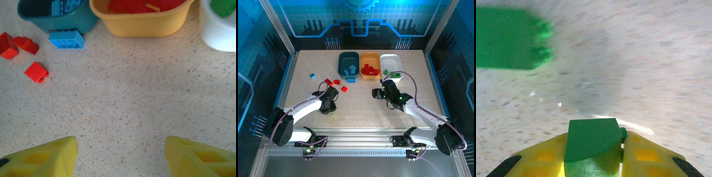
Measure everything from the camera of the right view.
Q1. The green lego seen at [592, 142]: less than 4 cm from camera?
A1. no

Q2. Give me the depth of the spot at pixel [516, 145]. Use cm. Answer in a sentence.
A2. Measured from the camera, the spot at pixel [516, 145] is 13.1 cm away.

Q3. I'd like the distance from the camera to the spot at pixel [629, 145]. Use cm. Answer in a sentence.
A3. Along the camera's viewing axis, the spot at pixel [629, 145] is 7.3 cm out.

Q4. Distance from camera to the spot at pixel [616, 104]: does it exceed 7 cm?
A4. yes

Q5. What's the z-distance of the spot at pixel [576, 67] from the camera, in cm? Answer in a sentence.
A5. The spot at pixel [576, 67] appears at a camera distance of 11.2 cm.

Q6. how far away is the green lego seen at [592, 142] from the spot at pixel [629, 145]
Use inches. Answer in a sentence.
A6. As the crow flies, the spot at pixel [629, 145] to the green lego seen at [592, 142] is 0.8 in.

